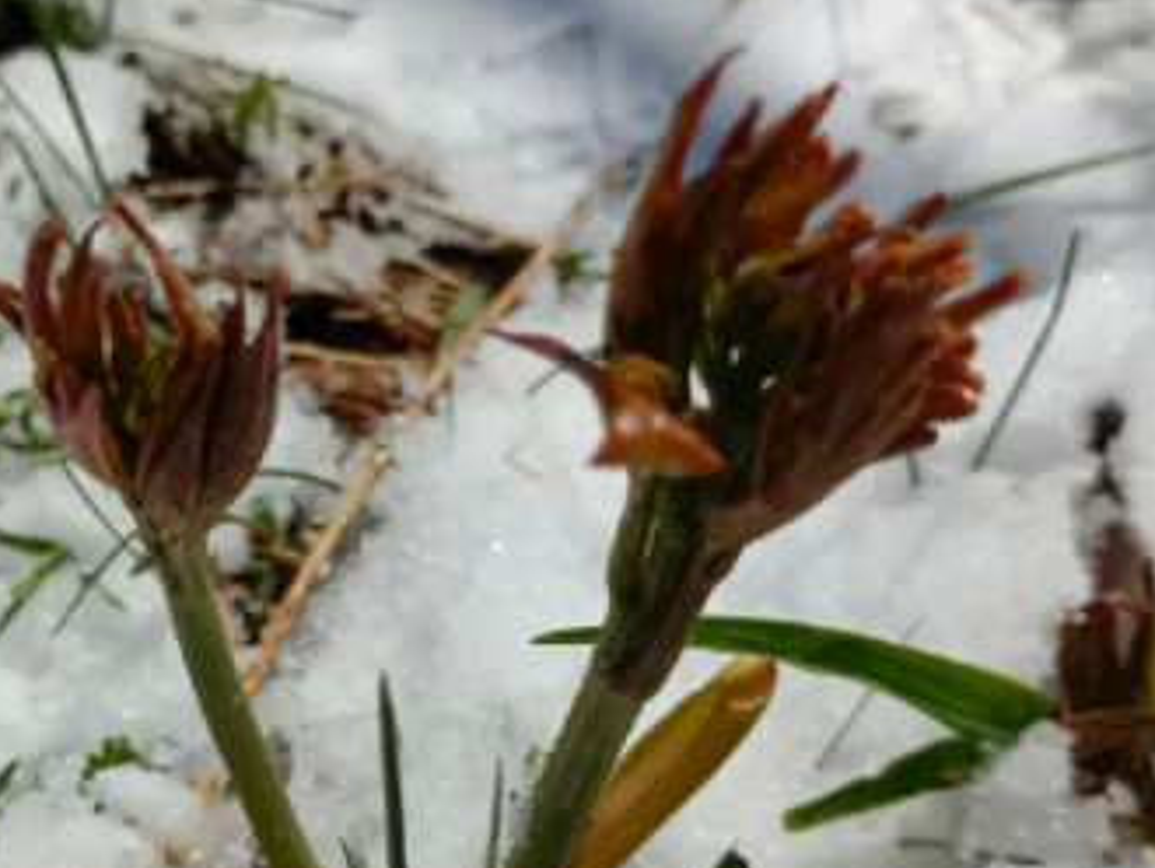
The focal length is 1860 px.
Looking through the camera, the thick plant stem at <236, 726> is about 26.4 cm away.
